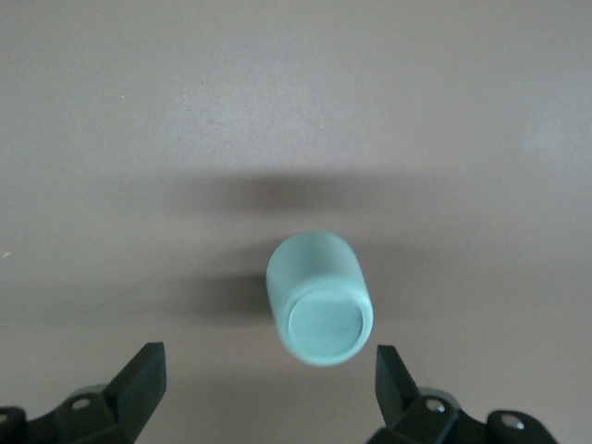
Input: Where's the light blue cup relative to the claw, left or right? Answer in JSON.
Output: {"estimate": "right"}
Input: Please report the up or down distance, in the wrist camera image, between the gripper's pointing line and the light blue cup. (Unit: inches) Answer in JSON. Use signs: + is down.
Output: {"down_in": -0.5}
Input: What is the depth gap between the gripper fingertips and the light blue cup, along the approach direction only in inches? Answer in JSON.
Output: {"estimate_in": 1.5}
